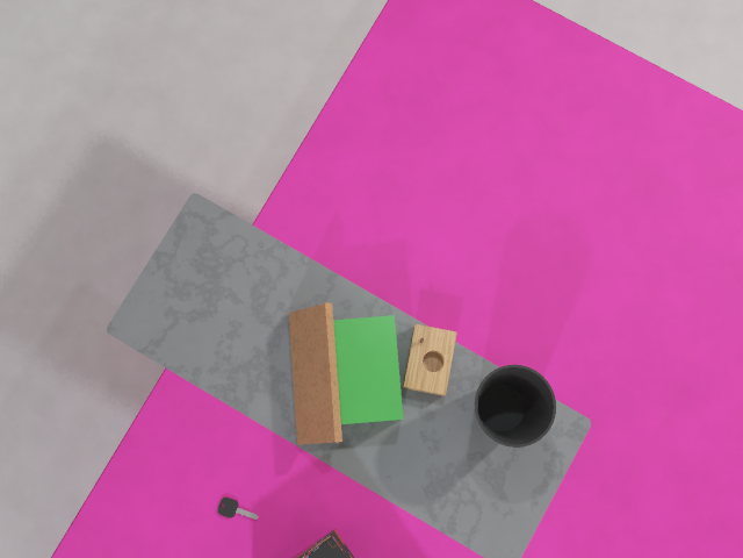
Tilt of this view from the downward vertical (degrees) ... 10°
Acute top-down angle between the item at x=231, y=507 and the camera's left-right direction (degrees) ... 19°
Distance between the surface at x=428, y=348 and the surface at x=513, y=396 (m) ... 0.120 meters
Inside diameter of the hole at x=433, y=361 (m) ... 0.025 meters
